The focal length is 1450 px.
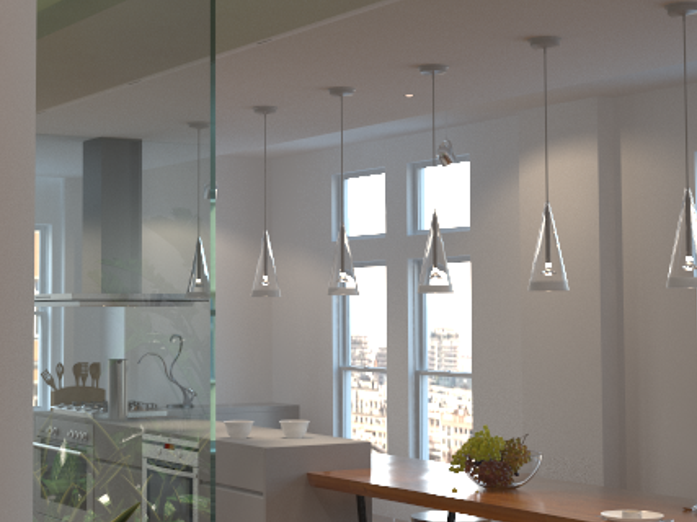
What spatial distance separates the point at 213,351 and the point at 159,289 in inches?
10.8

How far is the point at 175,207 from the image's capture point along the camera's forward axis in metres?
3.15

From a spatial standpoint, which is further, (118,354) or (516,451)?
(516,451)

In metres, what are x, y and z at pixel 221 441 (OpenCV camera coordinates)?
(-0.62, 0.88, 7.06)

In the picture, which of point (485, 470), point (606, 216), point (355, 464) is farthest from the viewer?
point (606, 216)

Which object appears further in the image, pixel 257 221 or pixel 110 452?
pixel 257 221

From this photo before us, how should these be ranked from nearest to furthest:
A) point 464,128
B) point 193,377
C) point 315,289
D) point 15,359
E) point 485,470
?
1. point 15,359
2. point 193,377
3. point 485,470
4. point 464,128
5. point 315,289

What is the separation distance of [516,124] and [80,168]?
5984mm

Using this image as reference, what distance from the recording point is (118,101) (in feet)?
11.2

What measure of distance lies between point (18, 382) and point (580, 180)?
6879 millimetres

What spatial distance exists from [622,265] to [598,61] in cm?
246

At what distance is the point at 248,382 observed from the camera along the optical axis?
1163cm

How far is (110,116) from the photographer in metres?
3.45

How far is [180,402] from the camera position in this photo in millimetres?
3116

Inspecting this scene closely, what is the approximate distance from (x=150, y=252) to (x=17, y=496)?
1299mm

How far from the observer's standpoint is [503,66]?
6342 mm

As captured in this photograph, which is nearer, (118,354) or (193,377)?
(193,377)

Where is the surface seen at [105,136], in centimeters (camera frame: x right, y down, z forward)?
(-59, -30, 347)

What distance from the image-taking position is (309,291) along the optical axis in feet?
37.1

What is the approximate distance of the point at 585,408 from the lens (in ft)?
28.1

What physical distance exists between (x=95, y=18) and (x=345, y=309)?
7616 millimetres

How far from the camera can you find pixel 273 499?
672 centimetres

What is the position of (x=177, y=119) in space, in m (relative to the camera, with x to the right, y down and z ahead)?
(-0.38, -0.31, 3.15)
